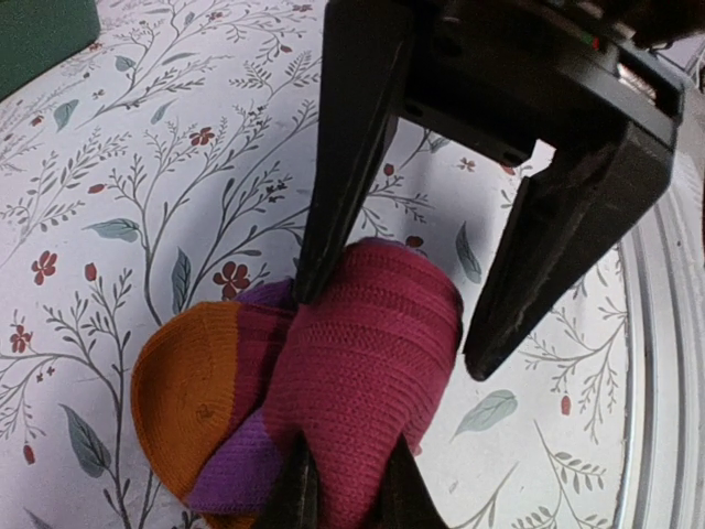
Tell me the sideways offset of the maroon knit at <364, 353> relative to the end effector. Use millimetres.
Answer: 3 millimeters to the right.
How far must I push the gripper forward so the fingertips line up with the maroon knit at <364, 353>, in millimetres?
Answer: 5 millimeters.
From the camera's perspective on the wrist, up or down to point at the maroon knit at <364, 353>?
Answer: Up.
